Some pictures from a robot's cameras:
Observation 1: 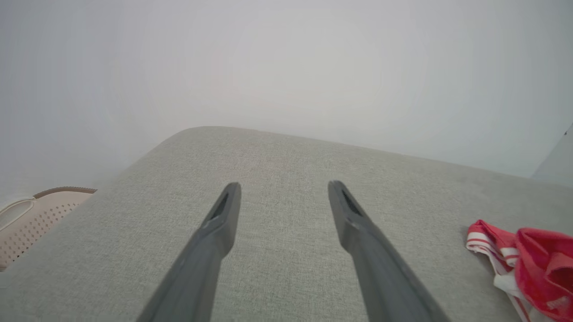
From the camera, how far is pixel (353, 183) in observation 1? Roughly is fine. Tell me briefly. The depth is 31 centimeters.
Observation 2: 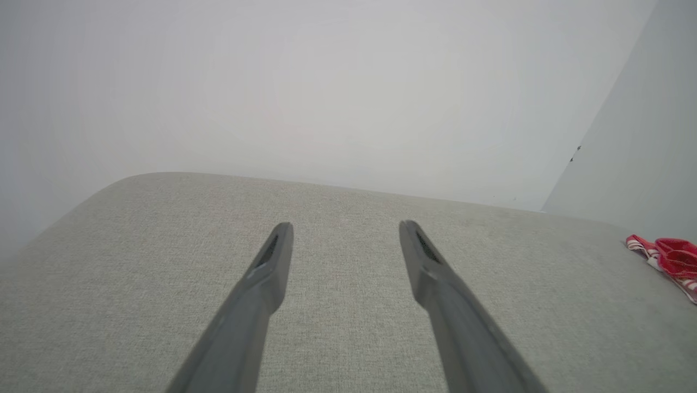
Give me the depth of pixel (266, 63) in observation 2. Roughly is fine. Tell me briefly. I'd estimate 46 centimeters.
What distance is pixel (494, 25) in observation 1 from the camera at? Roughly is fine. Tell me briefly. Maybe 43 centimeters.
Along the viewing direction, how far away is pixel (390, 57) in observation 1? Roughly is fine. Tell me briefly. 48 centimeters or so.
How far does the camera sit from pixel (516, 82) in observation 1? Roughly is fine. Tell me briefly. 48 centimeters, roughly.
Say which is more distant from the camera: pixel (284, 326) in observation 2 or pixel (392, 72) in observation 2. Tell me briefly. The farther one is pixel (392, 72) in observation 2.
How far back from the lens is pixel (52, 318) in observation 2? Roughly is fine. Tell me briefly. 19 centimeters.
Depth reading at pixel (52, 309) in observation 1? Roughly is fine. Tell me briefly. Depth: 16 centimeters.
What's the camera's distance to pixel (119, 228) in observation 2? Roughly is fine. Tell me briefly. Somewhere near 29 centimeters.
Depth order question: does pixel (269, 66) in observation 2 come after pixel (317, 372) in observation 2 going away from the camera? yes
